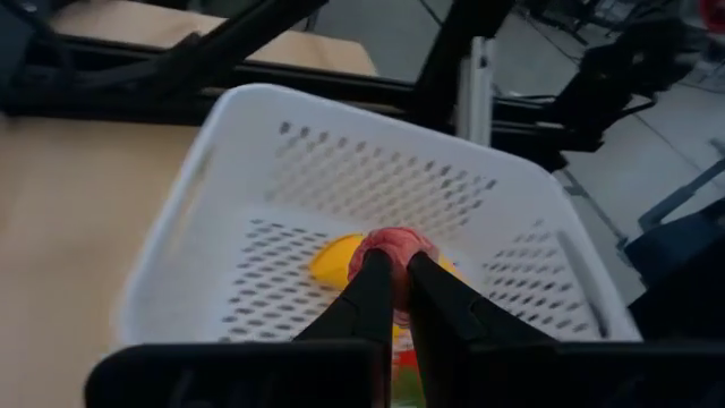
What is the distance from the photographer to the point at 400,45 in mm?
2179

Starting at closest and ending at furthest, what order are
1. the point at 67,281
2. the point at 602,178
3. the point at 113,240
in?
the point at 67,281
the point at 113,240
the point at 602,178

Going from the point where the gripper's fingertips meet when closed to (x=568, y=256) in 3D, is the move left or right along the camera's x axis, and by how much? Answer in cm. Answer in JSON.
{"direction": "right", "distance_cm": 10.1}

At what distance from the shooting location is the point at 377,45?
2.09 m

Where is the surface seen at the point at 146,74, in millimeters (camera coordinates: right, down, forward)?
(-147, -90, 245)

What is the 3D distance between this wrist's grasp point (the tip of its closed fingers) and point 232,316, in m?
0.12

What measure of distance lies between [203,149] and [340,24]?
2.22 m

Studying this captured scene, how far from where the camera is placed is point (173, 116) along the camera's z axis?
274 mm

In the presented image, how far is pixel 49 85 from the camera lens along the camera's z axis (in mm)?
232

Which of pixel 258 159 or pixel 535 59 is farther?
pixel 535 59

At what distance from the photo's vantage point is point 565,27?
346.0 cm

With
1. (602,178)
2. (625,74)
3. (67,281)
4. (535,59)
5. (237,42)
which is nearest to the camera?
(67,281)

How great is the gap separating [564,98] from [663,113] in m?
3.35

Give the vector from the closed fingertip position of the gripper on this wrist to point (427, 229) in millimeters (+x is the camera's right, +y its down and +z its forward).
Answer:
(35, -3, 154)

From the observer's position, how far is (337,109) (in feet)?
0.67

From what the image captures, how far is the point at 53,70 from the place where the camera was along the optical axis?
0.24m

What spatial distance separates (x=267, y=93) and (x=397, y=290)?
0.14 meters

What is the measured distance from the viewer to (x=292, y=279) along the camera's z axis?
21.7cm

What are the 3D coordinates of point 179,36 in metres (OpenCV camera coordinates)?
(-0.174, -0.160, 0.341)

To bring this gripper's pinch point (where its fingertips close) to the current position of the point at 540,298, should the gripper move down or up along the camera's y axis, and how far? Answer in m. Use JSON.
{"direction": "down", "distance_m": 0.032}

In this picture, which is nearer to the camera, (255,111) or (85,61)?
(255,111)

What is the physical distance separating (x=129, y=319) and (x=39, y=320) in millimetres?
109

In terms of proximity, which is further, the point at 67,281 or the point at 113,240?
the point at 113,240

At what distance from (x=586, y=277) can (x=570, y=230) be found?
0.090 ft

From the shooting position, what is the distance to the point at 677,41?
1.196 feet

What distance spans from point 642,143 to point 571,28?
4.936 ft

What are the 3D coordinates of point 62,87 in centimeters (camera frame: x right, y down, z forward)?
(-19.6, -7.8, 23.5)
